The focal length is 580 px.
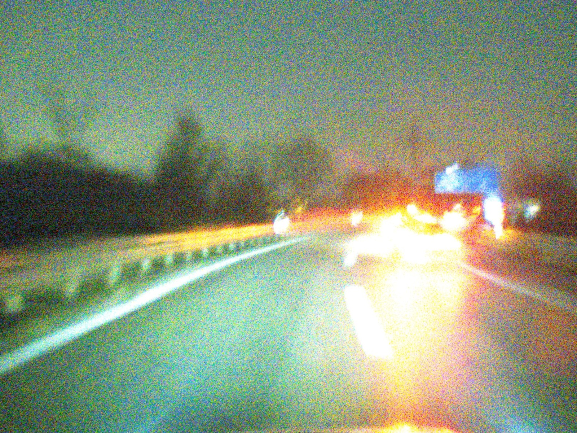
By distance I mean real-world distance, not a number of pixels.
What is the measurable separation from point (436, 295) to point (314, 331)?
458 cm

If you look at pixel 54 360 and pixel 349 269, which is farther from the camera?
pixel 349 269

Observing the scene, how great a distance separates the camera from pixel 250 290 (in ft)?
38.9

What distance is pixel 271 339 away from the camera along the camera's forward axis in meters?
7.33

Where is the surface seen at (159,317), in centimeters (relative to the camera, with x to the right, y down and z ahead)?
(-187, 140, 856)

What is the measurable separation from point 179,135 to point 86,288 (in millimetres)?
30614

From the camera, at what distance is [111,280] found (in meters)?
13.3

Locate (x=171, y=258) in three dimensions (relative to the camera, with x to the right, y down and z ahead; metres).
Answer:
(-3.33, 1.14, 16.75)

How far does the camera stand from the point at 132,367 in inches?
233

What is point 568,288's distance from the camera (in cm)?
1323

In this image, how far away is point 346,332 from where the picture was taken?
25.7ft

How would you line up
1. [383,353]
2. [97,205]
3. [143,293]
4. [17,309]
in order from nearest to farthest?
[383,353] < [17,309] < [143,293] < [97,205]

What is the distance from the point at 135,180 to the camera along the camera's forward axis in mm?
29444

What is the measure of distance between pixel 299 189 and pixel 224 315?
54658 millimetres

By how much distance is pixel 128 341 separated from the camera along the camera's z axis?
22.7 ft

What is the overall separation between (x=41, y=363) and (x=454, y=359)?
14.3ft

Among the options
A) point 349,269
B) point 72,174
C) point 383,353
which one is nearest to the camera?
point 383,353

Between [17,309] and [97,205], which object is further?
[97,205]

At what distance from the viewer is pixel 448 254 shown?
1622 centimetres

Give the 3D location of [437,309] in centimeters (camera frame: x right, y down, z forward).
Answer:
(253, 150, 976)

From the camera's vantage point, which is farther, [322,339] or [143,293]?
[143,293]

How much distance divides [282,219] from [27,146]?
48.2ft

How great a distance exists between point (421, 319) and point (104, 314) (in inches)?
187
